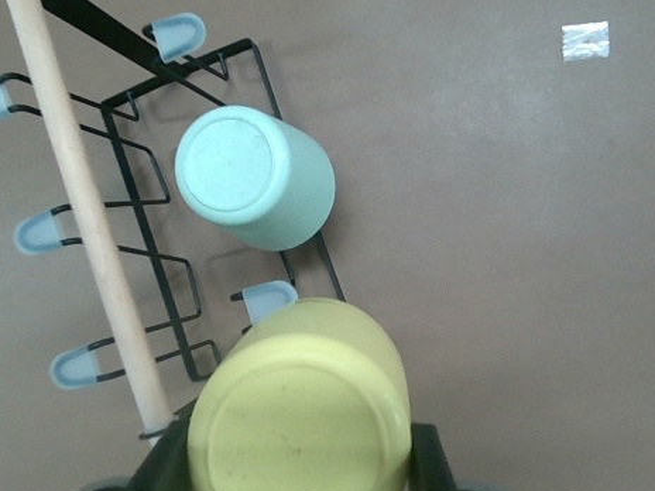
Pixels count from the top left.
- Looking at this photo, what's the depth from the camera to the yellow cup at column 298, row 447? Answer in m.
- It's 0.135 metres away.
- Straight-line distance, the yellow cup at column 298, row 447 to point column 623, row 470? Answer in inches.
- Roughly 12.9 inches in a straight line.
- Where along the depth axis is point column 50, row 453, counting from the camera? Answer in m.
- Approximately 0.452 metres.
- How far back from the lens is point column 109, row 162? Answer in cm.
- Roughly 43.4 centimetres.
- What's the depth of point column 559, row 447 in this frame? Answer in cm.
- About 37.2 centimetres.
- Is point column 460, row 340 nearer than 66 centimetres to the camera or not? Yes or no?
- Yes
